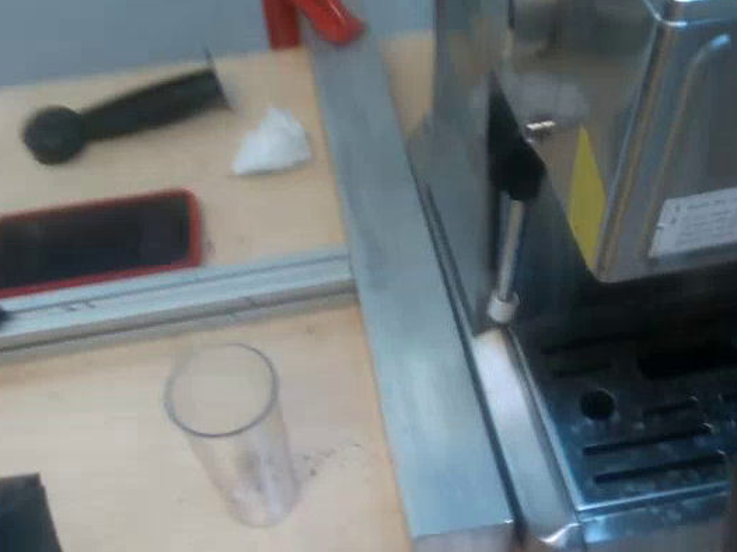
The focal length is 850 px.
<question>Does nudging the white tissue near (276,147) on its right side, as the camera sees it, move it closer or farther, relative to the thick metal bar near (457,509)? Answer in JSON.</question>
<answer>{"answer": "farther"}</answer>
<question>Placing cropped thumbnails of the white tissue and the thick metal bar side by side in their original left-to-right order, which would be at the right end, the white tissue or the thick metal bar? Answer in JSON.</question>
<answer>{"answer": "the thick metal bar"}</answer>
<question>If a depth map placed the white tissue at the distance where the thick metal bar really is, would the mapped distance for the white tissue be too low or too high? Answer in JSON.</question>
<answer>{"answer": "too low"}</answer>
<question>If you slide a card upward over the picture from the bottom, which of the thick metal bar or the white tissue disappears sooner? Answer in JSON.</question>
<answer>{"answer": "the thick metal bar"}</answer>
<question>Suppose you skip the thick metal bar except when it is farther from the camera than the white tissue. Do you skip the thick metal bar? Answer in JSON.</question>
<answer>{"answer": "yes"}</answer>
